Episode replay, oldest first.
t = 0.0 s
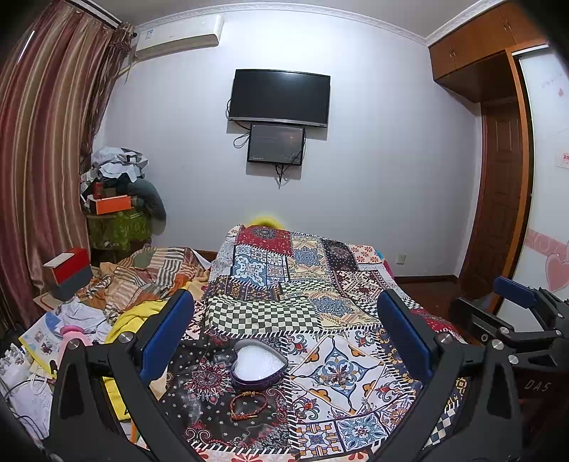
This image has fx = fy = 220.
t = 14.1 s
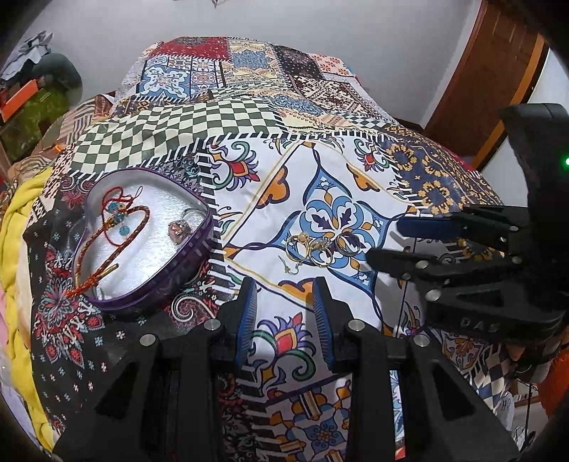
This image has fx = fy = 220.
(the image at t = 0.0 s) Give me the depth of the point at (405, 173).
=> Looks like 1.62 m.
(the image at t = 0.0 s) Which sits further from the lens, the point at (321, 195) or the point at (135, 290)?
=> I'd go with the point at (321, 195).
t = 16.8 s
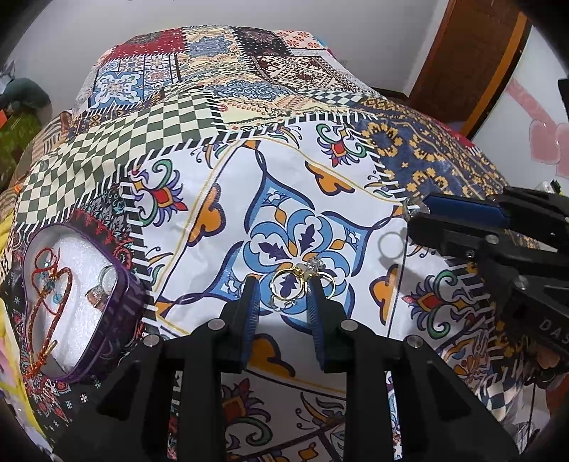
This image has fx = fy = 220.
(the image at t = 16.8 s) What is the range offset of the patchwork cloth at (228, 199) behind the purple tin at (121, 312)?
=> About 0.05 m further away.
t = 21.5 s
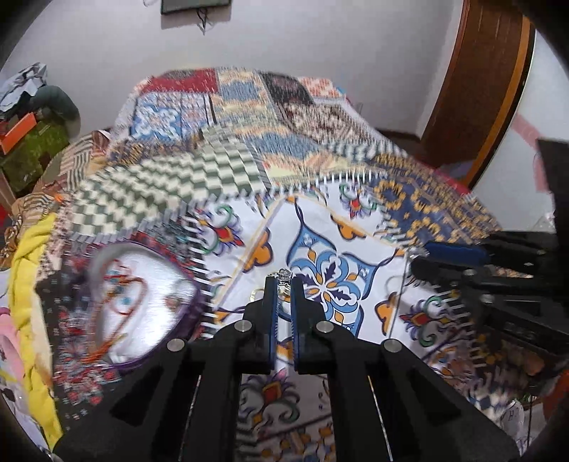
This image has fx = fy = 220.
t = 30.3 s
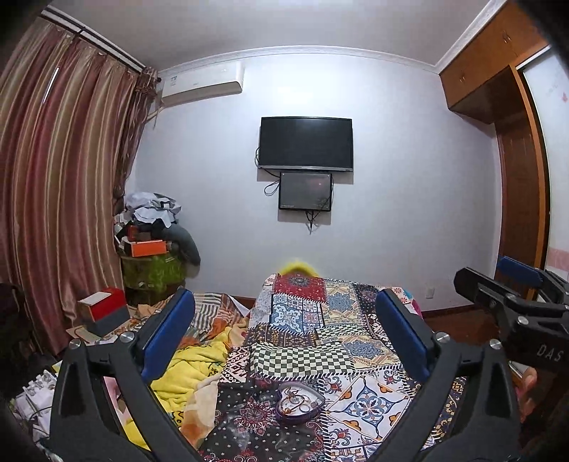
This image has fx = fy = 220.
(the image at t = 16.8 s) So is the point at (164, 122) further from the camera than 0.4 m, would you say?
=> no
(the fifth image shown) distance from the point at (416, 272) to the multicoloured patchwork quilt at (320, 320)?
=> Roughly 1.32 m.
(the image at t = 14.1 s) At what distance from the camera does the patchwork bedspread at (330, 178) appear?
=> Roughly 0.19 m.
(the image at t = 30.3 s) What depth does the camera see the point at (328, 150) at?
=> 1.57 m.
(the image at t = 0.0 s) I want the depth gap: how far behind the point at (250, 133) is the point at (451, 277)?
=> Depth difference is 0.43 m.
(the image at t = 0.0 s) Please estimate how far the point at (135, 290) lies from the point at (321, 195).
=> About 1.40 m, straight-line.
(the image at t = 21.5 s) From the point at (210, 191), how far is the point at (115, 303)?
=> The distance is about 0.13 m.
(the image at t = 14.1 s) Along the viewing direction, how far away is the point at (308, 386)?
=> The depth is 0.10 m.
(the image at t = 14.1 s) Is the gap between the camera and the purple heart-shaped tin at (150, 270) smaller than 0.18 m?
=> yes
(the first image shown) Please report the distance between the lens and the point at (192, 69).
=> About 1.35 m from the camera.
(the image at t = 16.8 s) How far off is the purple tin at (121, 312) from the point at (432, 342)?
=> 0.19 m
